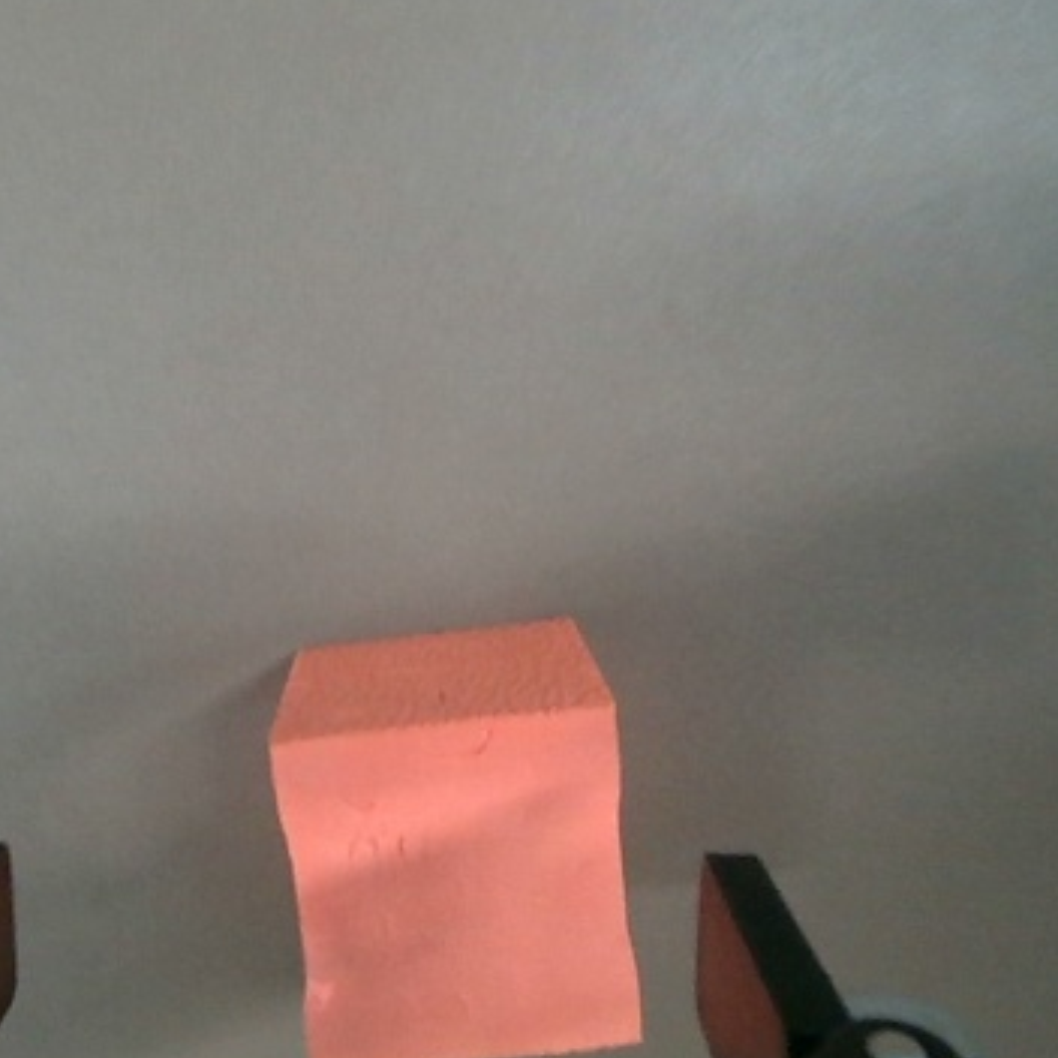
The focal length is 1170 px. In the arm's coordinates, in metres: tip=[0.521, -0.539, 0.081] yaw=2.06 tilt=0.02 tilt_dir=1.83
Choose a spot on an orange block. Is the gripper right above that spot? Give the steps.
Orange block: pixel (452, 843)
Where the gripper would land: (365, 835)
Offset right in the picture ≈ 0.014 m
Offset up in the picture ≈ -0.002 m
Picture right, in the arm's axes = (cos(yaw), sin(yaw)) = (cos(2.06), sin(2.06)) = (-0.470, 0.883)
Picture up, in the arm's axes = (-sin(yaw), cos(yaw)) = (-0.883, -0.470)
Move = offset right · picture right + offset up · picture up = 0.014 · (-0.470, 0.883) + (-0.002) · (-0.883, -0.470) = (-0.005, 0.013) m
Goal = tip + move = (0.521, -0.539) + (-0.005, 0.013) = (0.516, -0.526) m
Distance to move = √((-0.005)² + 0.013²) = 0.014 m
Lined up (within 0.02 m)? 0.014 < 0.02, so yes
